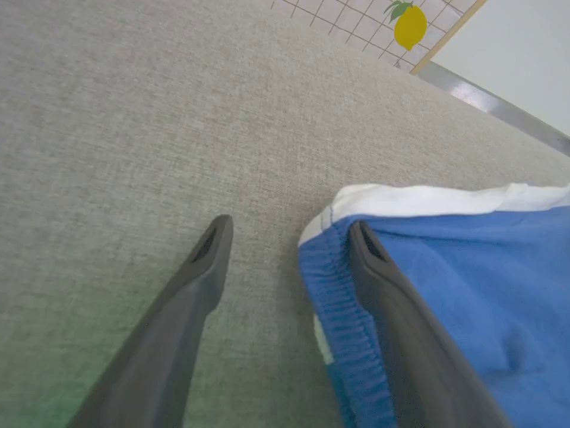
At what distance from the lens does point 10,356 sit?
0.233 feet

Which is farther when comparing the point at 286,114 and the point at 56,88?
the point at 286,114

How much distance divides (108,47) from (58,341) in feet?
0.386

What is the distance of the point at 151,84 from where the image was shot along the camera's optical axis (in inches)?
4.75

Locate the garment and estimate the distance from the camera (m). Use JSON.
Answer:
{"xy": [491, 286], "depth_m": 0.150}

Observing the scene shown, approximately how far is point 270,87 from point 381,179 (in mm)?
76

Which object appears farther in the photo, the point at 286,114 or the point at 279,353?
the point at 286,114

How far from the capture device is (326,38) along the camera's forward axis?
0.665ft

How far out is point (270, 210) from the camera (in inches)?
4.66

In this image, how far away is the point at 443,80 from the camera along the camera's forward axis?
3.117 feet

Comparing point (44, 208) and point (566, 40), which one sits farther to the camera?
point (566, 40)

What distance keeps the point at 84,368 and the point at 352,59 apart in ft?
0.733

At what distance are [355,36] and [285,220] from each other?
2.326 ft

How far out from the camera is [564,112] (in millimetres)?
1023

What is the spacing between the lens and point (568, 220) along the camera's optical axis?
0.212m

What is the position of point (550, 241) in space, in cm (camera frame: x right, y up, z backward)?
(17.5, -1.8, -19.1)

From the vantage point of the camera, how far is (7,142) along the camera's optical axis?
0.293 ft

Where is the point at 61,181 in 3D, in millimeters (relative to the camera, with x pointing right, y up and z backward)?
(-74, 11, -91)
